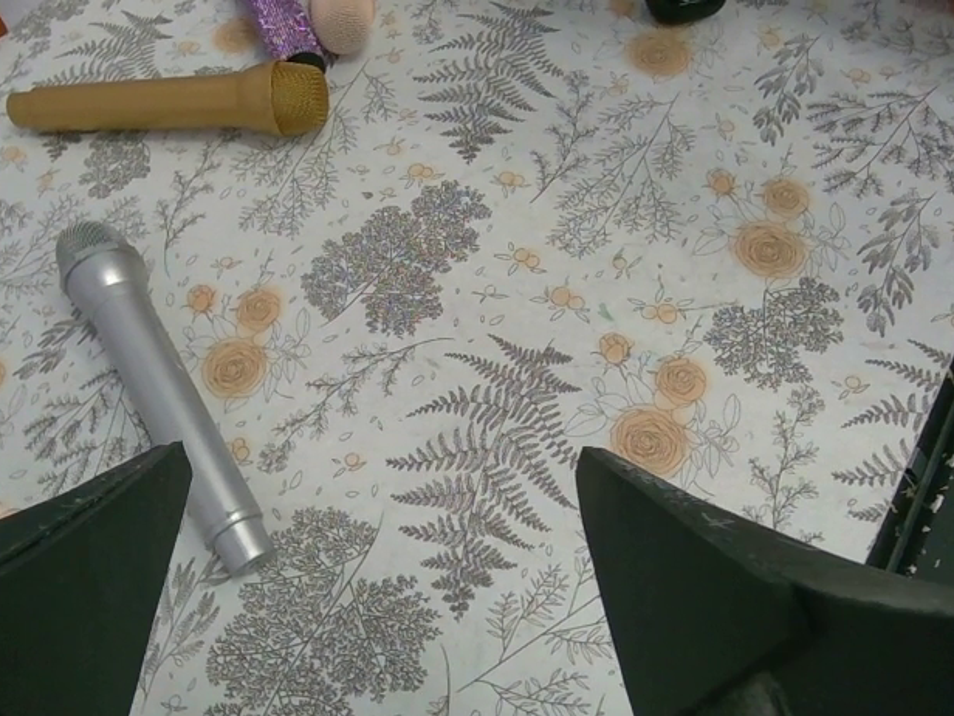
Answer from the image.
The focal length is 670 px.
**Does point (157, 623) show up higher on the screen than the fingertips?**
no

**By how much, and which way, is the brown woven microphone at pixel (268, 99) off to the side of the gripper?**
7.6 centimeters left

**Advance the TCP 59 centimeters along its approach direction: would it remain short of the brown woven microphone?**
no

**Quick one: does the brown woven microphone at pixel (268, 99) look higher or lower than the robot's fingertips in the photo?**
higher

